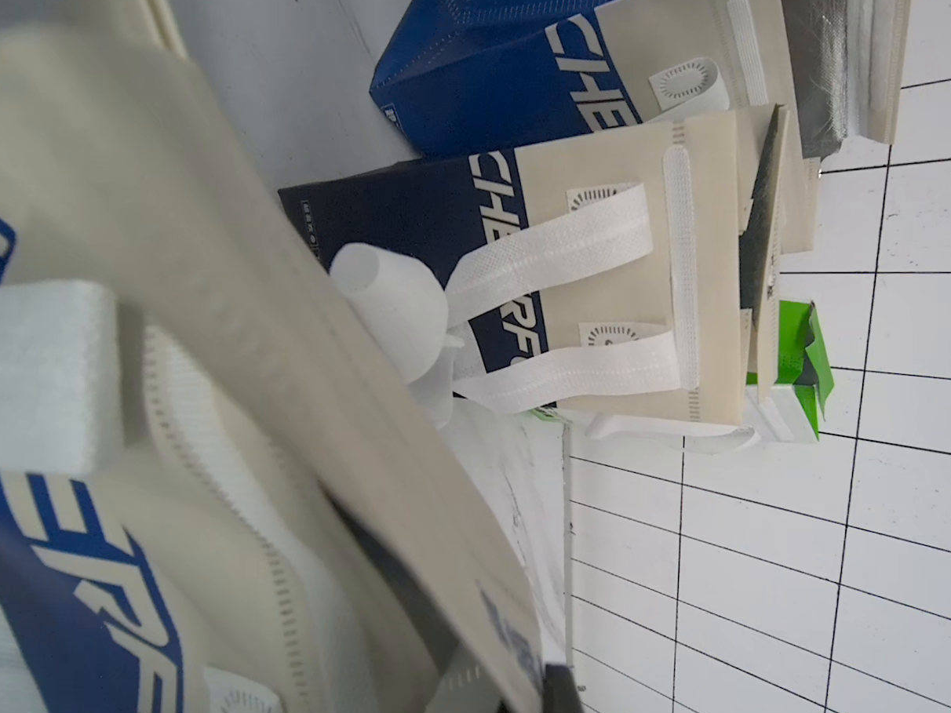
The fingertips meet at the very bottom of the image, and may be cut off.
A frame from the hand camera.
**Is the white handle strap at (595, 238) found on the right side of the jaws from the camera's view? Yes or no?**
Yes.

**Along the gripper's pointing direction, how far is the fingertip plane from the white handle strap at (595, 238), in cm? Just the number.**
15.4

